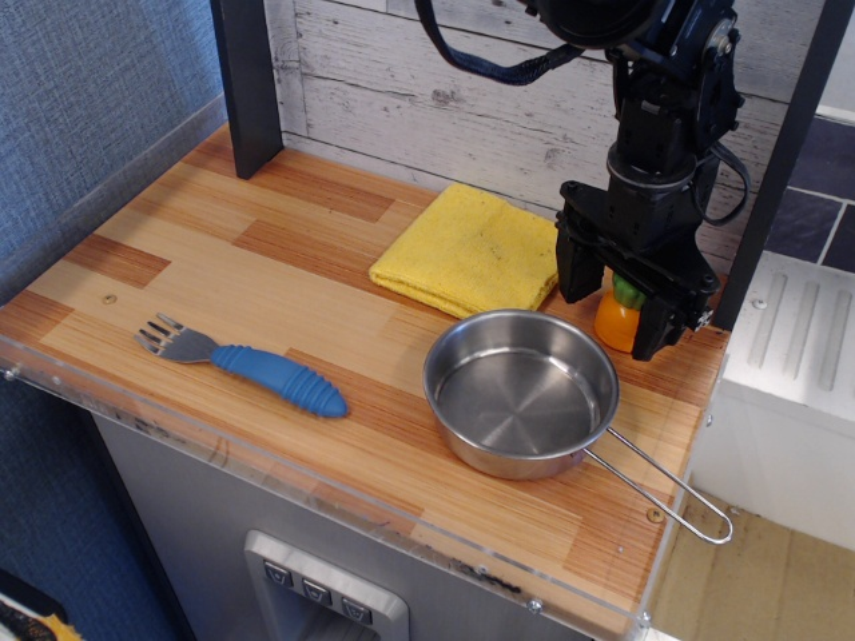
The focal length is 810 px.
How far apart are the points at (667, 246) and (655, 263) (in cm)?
1.5
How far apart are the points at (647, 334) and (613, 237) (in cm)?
5.3
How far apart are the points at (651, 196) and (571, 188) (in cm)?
6.9
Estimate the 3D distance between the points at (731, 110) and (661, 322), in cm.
10.4
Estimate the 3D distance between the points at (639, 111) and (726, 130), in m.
0.046
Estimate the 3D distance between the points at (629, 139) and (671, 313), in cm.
8.7
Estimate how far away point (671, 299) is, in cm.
39.4
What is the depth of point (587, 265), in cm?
45.0
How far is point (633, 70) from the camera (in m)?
0.364
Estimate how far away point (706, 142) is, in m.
0.355
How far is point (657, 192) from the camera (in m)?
0.369
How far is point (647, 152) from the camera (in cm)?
36.1
